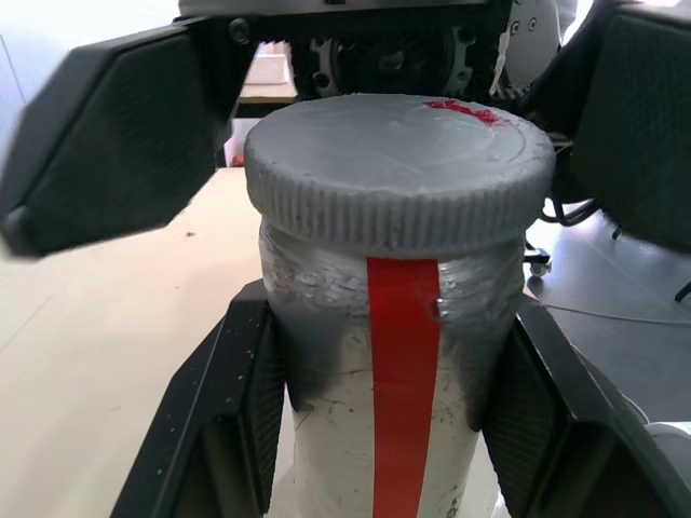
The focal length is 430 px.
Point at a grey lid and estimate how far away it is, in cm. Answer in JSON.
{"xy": [406, 177], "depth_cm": 5.6}
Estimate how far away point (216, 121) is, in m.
0.087
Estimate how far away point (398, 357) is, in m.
0.062
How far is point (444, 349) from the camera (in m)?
0.062
